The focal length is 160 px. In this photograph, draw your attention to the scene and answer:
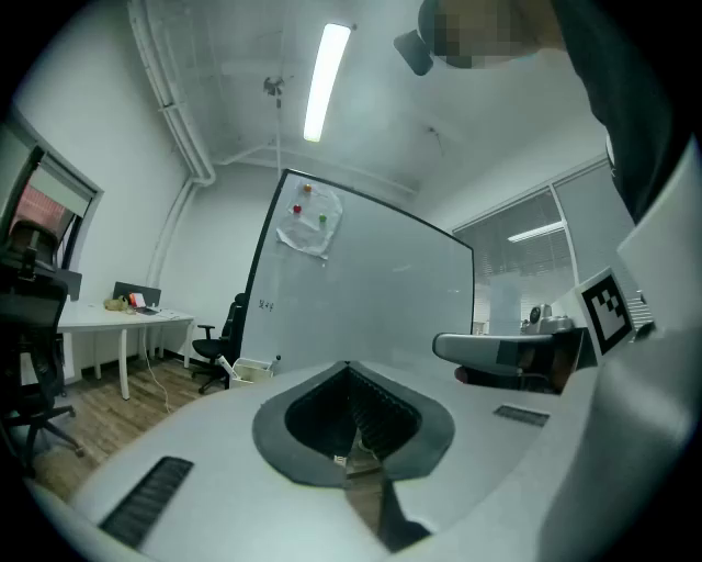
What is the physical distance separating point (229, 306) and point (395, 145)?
3.480 m

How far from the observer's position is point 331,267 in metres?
0.594

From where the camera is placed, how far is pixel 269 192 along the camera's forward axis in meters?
2.456

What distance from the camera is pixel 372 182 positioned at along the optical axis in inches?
112.20

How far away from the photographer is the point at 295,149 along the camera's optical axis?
7.316 feet

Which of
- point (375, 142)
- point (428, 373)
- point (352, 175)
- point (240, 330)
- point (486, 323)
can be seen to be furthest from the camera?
point (352, 175)

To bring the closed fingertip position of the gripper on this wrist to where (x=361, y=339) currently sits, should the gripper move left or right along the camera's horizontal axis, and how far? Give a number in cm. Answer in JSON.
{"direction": "right", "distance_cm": 4.2}

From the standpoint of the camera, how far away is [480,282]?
5.832ft

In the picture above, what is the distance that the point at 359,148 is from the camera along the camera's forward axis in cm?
226.0

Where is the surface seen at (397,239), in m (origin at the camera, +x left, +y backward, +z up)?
(-0.225, -0.721, 0.185)

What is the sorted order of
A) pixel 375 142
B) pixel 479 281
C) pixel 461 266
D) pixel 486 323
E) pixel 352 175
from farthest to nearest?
pixel 352 175, pixel 375 142, pixel 479 281, pixel 486 323, pixel 461 266

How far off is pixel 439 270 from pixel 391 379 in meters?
0.856

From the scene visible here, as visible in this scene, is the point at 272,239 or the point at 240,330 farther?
the point at 272,239

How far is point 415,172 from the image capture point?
2.579 meters

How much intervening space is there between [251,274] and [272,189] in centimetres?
269.8

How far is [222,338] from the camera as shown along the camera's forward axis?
148.6 centimetres

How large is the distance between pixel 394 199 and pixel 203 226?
11.334ft

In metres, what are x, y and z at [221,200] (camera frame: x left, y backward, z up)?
(2.080, -2.163, 1.316)

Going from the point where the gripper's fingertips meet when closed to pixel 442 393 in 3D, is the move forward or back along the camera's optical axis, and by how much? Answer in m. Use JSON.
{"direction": "back", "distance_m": 0.051}

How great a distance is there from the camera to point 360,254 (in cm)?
64.3

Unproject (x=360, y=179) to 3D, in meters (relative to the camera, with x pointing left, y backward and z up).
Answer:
(-0.229, -2.791, 1.881)

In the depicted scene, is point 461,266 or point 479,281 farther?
point 479,281

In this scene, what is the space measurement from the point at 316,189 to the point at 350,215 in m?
0.176

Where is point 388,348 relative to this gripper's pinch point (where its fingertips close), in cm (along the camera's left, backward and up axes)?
(-15.7, -52.2, -22.3)

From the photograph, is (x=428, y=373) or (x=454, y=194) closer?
(x=428, y=373)

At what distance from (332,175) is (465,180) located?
2209 millimetres

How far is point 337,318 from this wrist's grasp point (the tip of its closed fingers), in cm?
47.6
